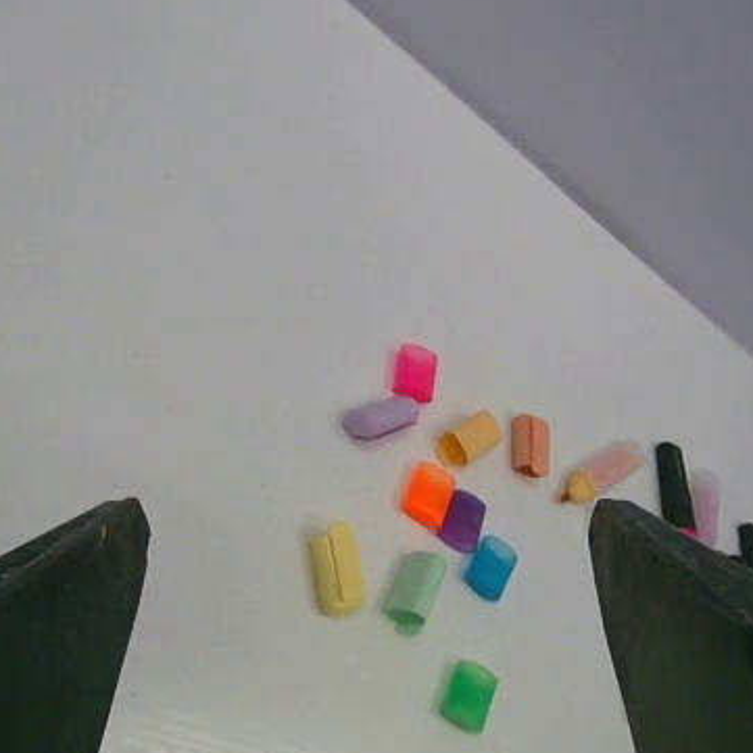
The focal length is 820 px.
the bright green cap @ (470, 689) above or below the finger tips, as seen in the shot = below
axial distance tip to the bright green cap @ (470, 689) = 0.084 meters
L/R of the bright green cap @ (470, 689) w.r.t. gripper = right
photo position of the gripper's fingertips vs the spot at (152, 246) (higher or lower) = lower
